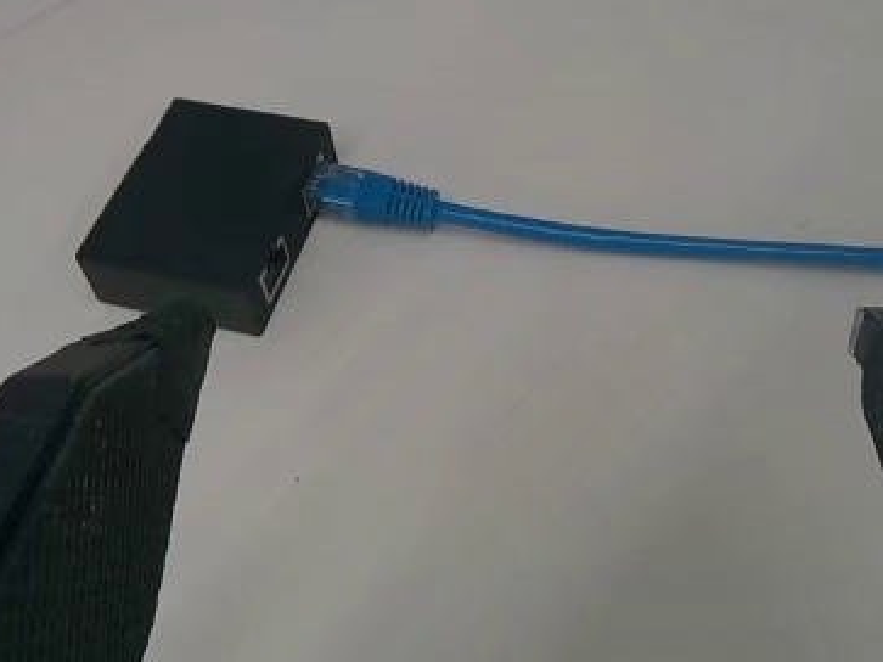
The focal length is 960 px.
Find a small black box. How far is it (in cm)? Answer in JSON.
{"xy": [207, 217], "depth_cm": 23.0}
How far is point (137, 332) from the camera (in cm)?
9.2
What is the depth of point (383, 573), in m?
0.184
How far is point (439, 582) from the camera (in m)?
0.182
